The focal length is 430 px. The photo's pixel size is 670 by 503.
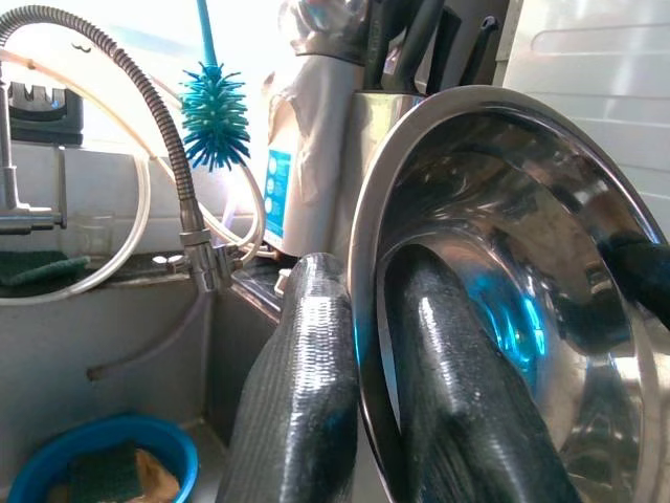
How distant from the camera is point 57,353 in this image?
417 mm

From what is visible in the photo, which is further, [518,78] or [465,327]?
[518,78]

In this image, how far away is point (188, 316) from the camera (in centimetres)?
49.8

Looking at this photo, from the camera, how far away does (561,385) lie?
0.15m

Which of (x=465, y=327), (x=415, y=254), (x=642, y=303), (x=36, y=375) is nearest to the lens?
(x=465, y=327)

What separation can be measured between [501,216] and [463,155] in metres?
0.04

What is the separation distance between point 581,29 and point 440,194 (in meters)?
0.53

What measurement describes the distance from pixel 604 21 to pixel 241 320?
55.5 cm

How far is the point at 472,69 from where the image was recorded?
428mm

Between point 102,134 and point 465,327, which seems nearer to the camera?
point 465,327

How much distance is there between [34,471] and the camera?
397mm

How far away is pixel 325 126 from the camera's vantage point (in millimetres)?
442

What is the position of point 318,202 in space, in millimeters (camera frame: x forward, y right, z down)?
(465, -21, -53)

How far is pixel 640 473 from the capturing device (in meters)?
0.13

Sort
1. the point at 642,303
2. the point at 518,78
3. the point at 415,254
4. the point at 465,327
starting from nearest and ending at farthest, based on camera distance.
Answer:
the point at 465,327 → the point at 415,254 → the point at 642,303 → the point at 518,78

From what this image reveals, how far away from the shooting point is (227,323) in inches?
18.86

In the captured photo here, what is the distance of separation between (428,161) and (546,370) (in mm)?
93

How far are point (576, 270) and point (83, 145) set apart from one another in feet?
1.53

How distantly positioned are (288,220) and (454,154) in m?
0.36

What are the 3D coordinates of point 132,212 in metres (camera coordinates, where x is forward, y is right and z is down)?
(0.470, -0.232, -0.043)

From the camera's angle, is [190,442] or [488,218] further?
[190,442]

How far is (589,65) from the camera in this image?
1.694 feet

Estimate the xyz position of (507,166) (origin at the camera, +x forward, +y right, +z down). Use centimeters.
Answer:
(14.5, 5.9, -2.9)
